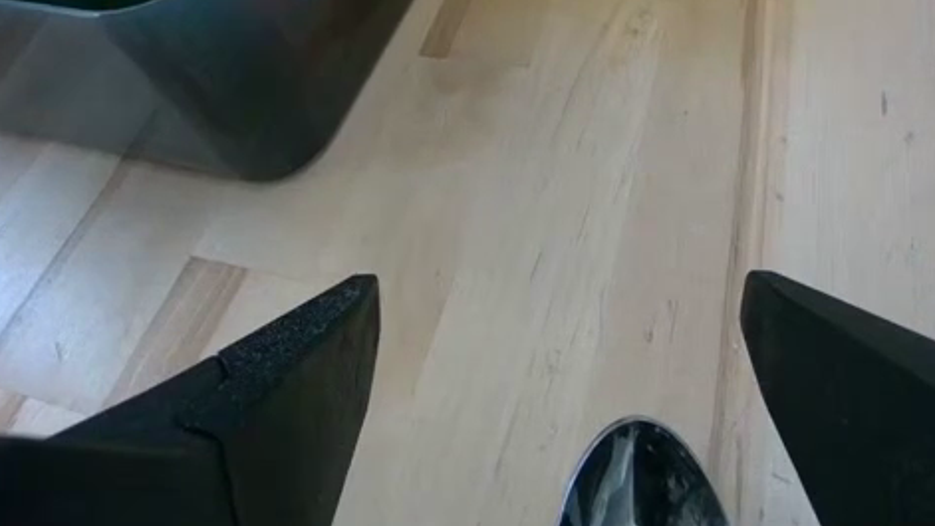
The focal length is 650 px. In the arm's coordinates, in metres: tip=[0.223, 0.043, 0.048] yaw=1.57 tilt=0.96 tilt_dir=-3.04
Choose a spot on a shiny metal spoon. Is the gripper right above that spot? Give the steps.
Shiny metal spoon: at (642, 495)
Going straight down, the gripper lands at: (582, 406)
Offset right in the image ≈ 0.011 m
Offset up in the image ≈ -0.024 m
Image right, in the arm's axes = (cos(yaw), sin(yaw)) = (cos(1.57), sin(1.57)) = (0.001, 1.000)
Image up, in the arm's axes = (-sin(yaw), cos(yaw)) = (-1.000, 0.001)
Move = offset right × image right + offset up × image up = 0.011 × (0.001, 1.000) + (-0.024) × (-1.000, 0.001) = (0.024, 0.011) m
New position = tip + move = (0.223, 0.043) + (0.024, 0.011) = (0.247, 0.054) m
Length of the move = √(0.024² + 0.011²) = 0.026 m
Lined up (within 0.02 m)? 0.026 ≥ 0.02, so no
